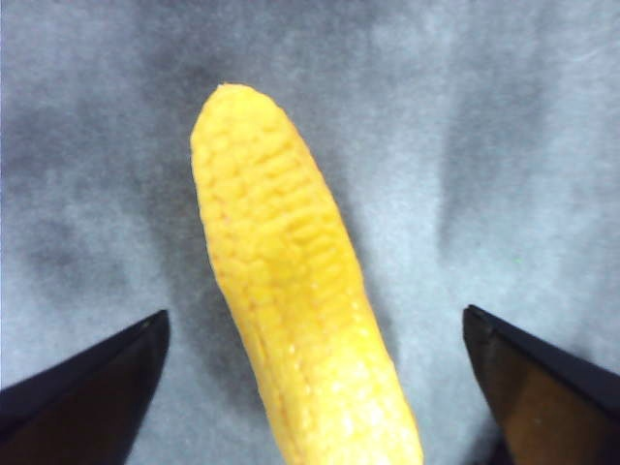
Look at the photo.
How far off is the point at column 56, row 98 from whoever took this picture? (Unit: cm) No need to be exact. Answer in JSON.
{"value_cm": 14}

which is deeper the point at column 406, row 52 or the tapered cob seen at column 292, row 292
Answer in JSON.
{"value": "point at column 406, row 52"}

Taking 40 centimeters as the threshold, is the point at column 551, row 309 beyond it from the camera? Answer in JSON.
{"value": false}

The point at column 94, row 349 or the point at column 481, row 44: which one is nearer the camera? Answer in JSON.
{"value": "point at column 94, row 349"}

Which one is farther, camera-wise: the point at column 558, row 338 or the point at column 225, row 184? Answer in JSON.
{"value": "point at column 558, row 338"}

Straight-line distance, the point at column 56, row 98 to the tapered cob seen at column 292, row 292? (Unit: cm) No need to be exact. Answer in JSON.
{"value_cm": 10}

